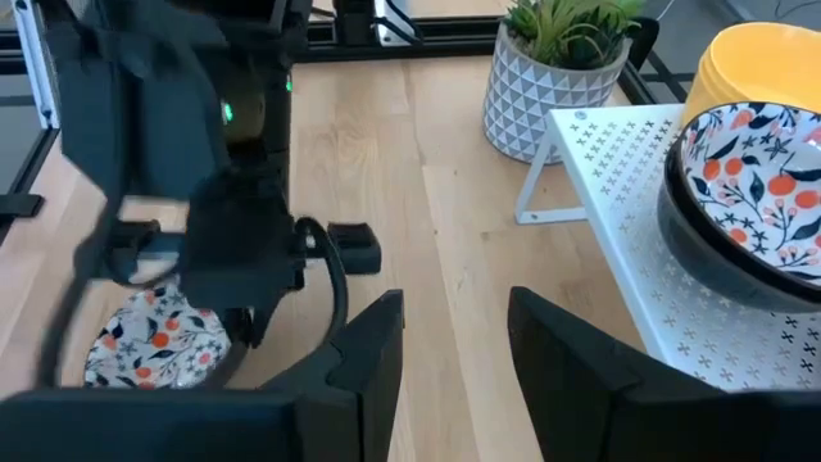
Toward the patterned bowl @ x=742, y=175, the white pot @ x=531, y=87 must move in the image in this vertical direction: down.
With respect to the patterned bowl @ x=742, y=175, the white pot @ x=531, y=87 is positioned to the left in the frame.
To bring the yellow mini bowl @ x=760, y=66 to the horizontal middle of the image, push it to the left.
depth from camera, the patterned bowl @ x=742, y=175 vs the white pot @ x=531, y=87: closer
